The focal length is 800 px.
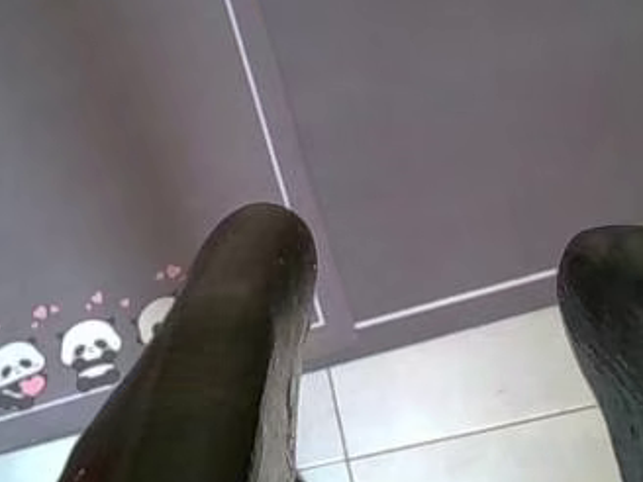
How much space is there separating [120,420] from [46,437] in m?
0.662

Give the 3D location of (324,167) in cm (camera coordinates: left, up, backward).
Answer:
(-0.3, 6.4, -68.0)

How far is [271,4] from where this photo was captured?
69.2 centimetres

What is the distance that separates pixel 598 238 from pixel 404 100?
1.975 ft

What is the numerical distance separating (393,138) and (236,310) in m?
0.618

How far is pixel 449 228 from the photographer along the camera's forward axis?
0.674 m

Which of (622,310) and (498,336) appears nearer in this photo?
(622,310)

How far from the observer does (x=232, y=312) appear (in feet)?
0.239

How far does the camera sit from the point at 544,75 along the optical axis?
682 millimetres

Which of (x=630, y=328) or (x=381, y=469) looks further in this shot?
(x=381, y=469)

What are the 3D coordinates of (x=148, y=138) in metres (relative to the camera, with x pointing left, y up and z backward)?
(0.150, 0.090, -0.685)

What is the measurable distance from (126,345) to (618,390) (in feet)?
2.039

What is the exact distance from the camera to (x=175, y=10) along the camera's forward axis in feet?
2.272

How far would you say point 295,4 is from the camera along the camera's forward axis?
27.20 inches

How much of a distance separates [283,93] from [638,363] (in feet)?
2.050

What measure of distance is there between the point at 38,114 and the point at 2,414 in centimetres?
25.6

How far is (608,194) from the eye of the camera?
26.54 inches

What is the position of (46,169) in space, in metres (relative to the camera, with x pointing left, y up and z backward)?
(0.238, 0.063, -0.686)

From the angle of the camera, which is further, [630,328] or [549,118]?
[549,118]

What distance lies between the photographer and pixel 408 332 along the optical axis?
671 millimetres

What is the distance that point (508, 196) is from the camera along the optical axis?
0.675m
